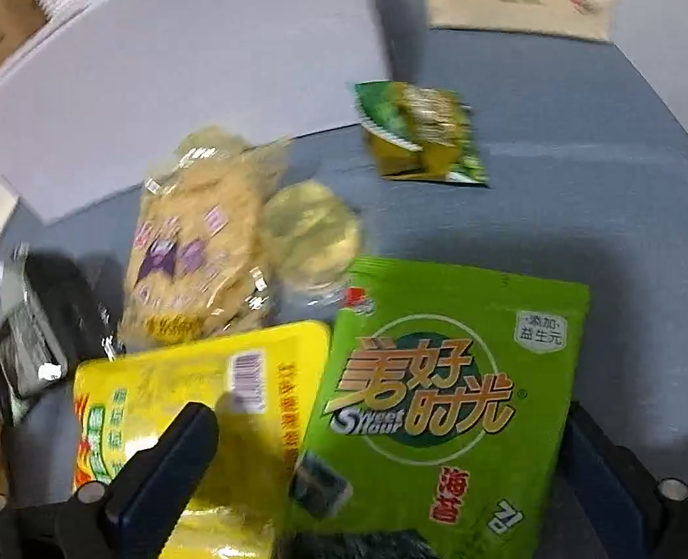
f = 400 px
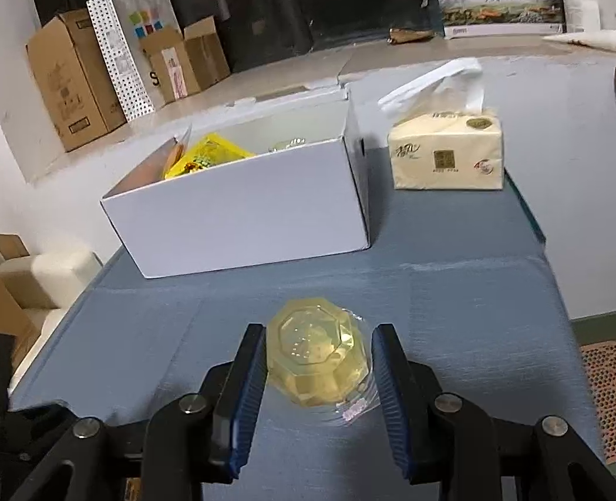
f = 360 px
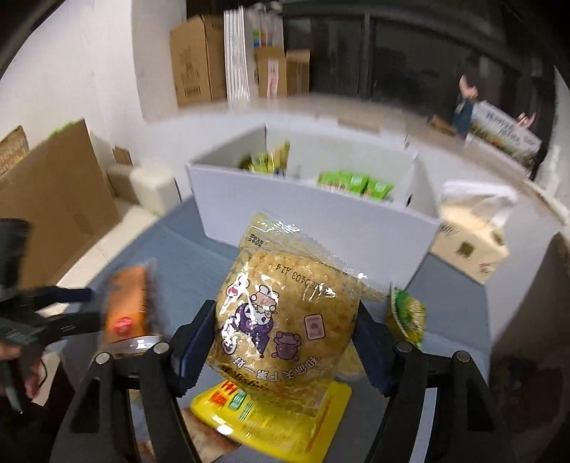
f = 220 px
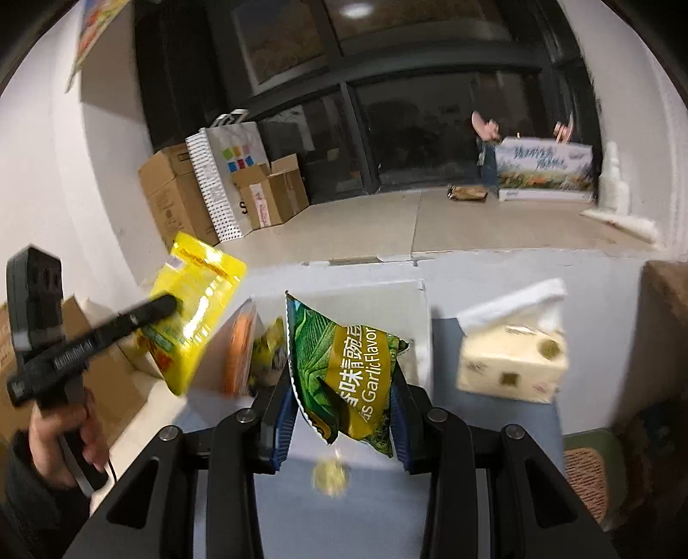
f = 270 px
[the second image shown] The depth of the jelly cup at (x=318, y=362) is 12 cm.
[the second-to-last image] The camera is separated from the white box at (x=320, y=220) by 22 cm.
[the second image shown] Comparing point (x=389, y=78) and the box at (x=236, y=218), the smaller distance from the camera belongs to the box at (x=236, y=218).
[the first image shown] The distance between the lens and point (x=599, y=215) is 14 cm.
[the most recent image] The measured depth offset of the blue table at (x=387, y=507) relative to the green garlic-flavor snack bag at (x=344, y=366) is 10 cm.
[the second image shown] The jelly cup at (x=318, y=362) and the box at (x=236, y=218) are 26 cm apart.
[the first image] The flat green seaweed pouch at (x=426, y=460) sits 9 cm from the camera.
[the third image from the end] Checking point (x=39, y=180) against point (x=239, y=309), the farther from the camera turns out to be point (x=39, y=180).
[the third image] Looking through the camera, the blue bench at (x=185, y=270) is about 27 cm away.
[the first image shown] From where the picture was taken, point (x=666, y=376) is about 10 cm away.
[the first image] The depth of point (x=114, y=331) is 17 cm.
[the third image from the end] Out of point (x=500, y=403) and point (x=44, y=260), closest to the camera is point (x=500, y=403).
